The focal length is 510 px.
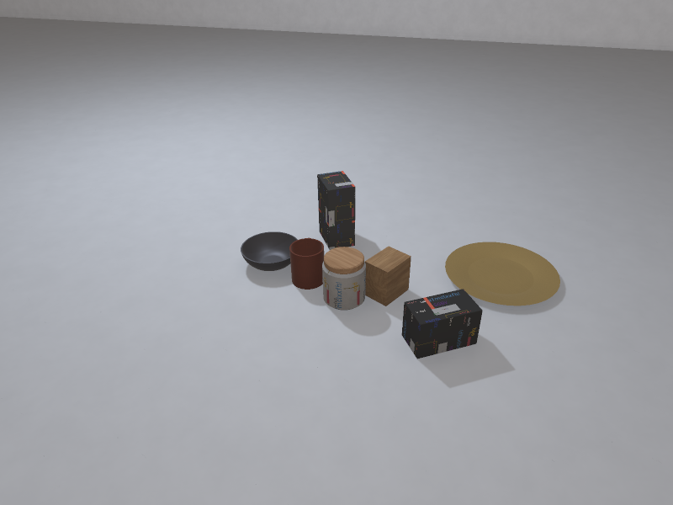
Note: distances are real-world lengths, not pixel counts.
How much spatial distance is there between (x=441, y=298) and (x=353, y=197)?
1.161 feet

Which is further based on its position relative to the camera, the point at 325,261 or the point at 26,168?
the point at 26,168

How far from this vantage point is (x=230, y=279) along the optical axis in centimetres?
114.1

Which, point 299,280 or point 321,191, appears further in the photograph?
point 321,191

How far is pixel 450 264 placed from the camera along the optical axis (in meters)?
1.156

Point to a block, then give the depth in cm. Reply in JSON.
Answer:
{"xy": [387, 275], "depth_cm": 101.2}

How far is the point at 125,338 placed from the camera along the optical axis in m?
0.983

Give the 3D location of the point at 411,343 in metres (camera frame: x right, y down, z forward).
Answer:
(0.139, 0.168, 0.938)

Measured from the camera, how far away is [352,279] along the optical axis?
39.43 inches

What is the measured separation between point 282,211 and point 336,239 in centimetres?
24.8

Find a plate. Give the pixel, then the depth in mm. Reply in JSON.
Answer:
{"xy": [502, 273], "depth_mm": 1139}

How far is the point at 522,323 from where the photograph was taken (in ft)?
3.295

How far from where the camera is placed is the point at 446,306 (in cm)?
92.2

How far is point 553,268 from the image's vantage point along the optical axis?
113.7 cm

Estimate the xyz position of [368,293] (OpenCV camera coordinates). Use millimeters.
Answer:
(68, 86, 1076)

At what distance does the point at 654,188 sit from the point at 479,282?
2.526 feet

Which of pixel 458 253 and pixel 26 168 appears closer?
pixel 458 253

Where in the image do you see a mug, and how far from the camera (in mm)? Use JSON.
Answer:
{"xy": [306, 265], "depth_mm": 1073}

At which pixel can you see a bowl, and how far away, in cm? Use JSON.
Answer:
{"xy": [267, 250], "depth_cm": 122.4}

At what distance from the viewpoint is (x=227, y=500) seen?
0.704 m

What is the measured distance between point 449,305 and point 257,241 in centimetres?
50.6
